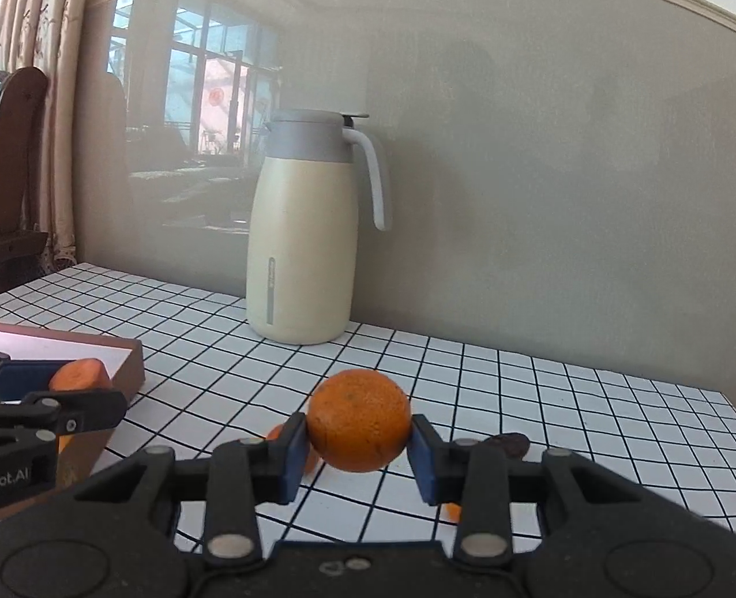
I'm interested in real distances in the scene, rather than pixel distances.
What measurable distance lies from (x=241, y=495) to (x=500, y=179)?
20.56 inches

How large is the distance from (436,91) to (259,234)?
0.950 feet

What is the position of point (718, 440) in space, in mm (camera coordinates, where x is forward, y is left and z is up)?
(365, -422, -161)

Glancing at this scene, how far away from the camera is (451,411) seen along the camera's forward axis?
0.406 metres

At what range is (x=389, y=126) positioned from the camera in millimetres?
536

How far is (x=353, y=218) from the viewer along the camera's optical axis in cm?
48.8

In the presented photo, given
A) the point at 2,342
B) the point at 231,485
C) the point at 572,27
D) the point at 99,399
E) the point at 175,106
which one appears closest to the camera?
the point at 231,485

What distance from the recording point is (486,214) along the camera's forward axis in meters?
0.535

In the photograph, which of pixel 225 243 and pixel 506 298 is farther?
pixel 225 243

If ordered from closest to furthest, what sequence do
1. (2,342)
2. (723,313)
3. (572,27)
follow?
(2,342) < (572,27) < (723,313)

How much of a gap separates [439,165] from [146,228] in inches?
19.73

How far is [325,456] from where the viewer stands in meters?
0.130

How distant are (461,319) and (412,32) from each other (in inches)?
15.64

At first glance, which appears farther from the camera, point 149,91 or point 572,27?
point 149,91

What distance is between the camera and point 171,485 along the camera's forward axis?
3.08 inches

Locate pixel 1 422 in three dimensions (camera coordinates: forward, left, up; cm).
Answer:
(9.6, 11.8, -3.8)

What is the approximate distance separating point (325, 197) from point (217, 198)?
256 mm

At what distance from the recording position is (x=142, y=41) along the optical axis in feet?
1.909

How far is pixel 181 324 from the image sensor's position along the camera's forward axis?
0.516 metres

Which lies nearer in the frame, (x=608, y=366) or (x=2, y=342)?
(x=2, y=342)

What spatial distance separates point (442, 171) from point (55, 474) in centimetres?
52.4

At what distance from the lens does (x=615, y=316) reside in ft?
1.708

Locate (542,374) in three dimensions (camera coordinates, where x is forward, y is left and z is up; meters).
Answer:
(0.498, -0.217, -0.092)
